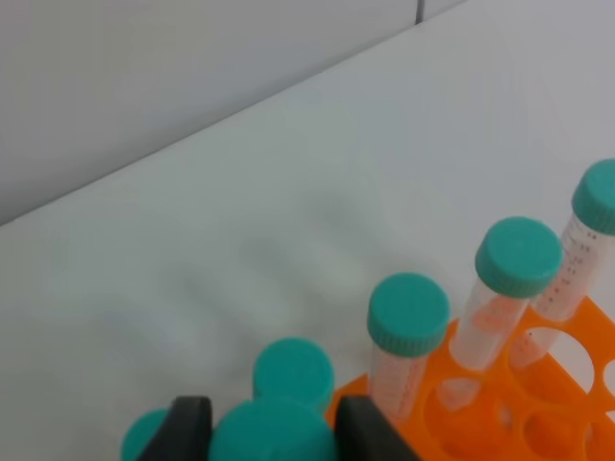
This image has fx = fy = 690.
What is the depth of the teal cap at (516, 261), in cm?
19.0
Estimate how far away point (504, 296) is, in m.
0.190
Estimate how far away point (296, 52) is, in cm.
39.1
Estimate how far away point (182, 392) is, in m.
0.301
